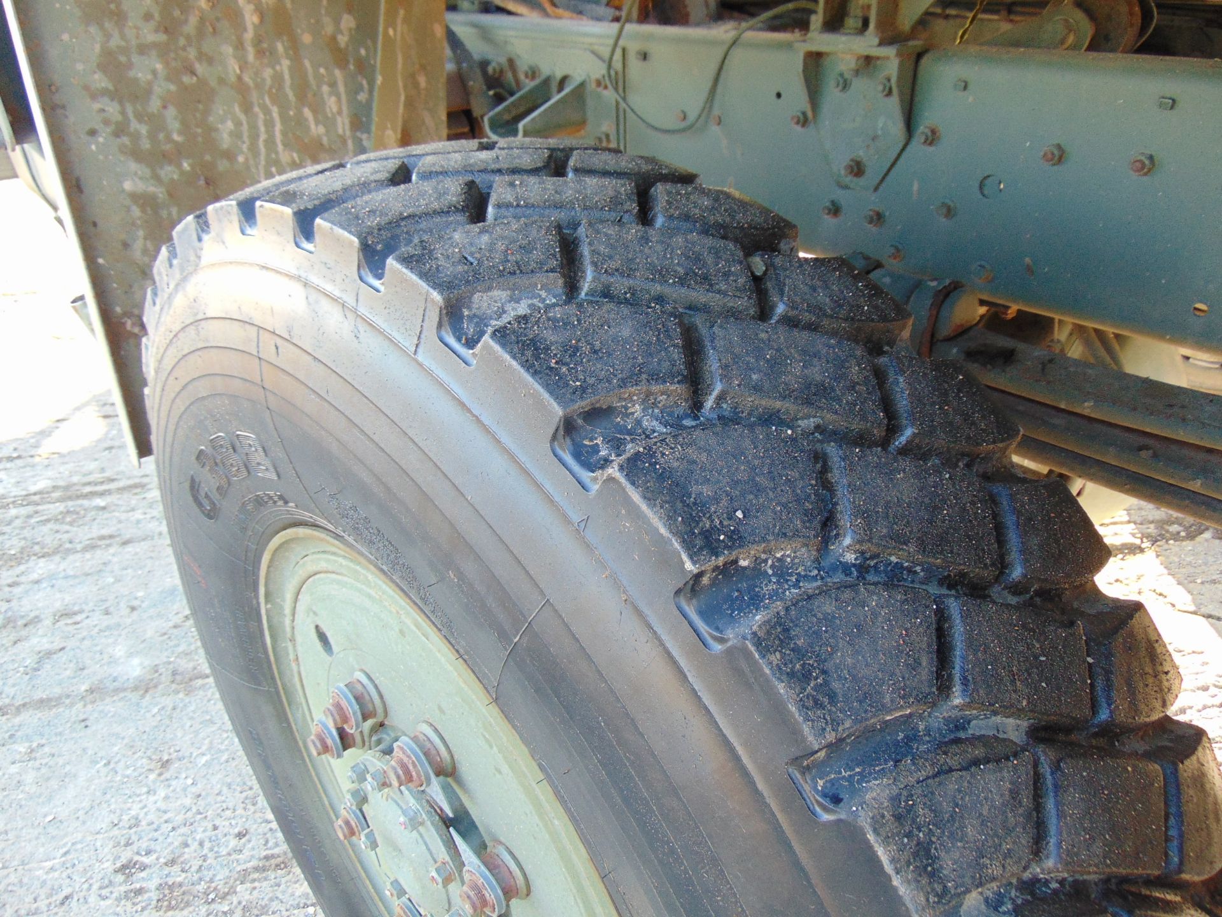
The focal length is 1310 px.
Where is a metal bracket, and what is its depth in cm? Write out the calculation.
Location: (860, 107)
Edges: (860, 46), (862, 190)
Size in the image = sqrt((862 - 860)^2 + (190 - 46)^2) = 144 px
Physical size ≈ 16.0 cm
Depth = focal length * physical size / size in the image = 1310 * 16.0 / 144 = 145.6 cm
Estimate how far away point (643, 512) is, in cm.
93.0
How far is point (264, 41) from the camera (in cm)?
150.7
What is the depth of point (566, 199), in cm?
116.9
